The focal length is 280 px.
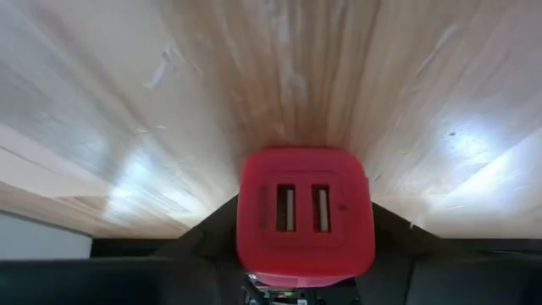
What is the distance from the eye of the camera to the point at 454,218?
13.4 centimetres

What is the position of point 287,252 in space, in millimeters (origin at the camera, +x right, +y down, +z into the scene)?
(3, 23, 64)

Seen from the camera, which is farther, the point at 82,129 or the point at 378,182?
the point at 378,182

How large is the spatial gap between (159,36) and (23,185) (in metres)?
0.110

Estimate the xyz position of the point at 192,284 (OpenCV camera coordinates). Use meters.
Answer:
(-0.013, 0.021, 0.045)

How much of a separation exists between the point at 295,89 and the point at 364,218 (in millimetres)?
36

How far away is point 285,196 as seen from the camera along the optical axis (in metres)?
0.070

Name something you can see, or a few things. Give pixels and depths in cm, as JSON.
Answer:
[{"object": "red block", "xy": [305, 213], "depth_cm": 6.7}]

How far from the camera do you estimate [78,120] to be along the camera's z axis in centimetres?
6.5

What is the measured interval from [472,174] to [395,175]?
24mm

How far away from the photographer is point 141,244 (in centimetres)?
21.4

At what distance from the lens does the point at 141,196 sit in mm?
114

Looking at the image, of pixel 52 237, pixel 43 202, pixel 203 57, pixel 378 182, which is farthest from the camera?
pixel 52 237

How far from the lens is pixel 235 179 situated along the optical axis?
0.315 ft

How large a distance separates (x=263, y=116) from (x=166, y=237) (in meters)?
0.177

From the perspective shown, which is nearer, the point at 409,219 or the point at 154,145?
the point at 154,145

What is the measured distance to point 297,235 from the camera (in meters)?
0.065

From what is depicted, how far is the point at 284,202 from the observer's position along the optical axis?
69mm
